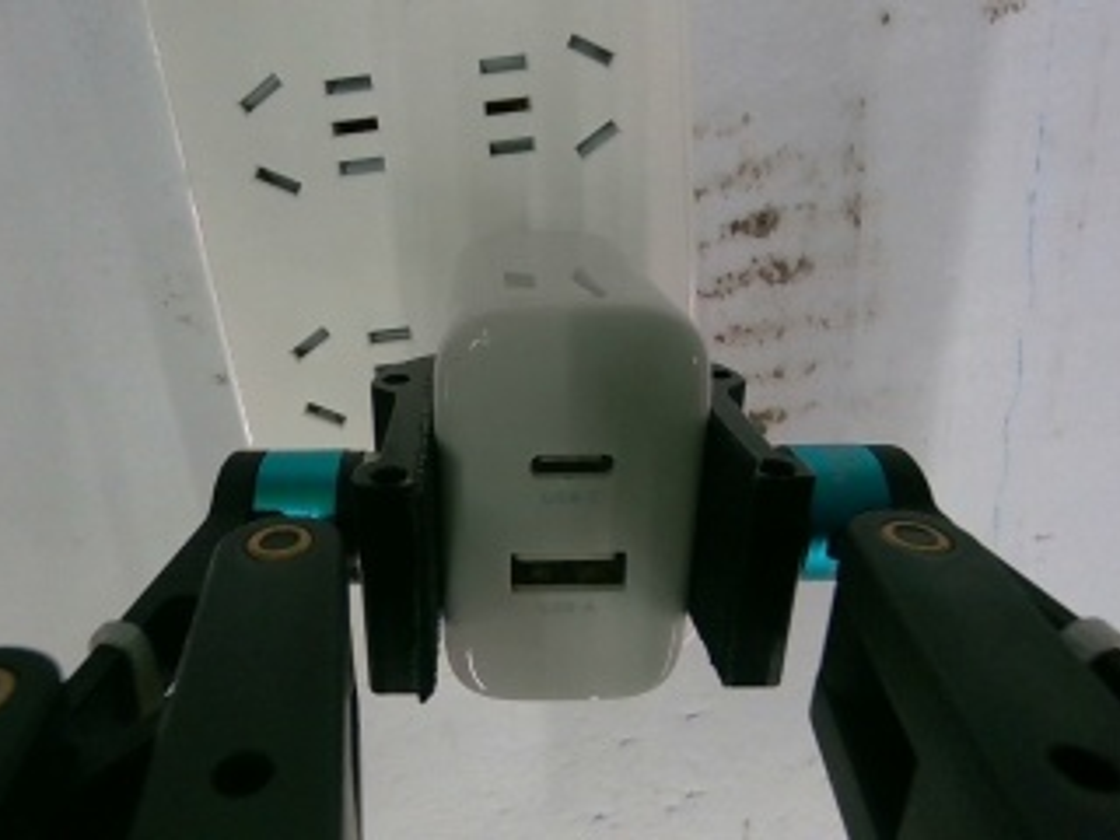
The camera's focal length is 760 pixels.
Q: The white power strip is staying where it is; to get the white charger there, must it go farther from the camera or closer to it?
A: farther
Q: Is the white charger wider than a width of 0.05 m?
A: no
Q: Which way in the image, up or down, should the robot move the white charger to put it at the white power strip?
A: up
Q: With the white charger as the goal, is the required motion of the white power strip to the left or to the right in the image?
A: right
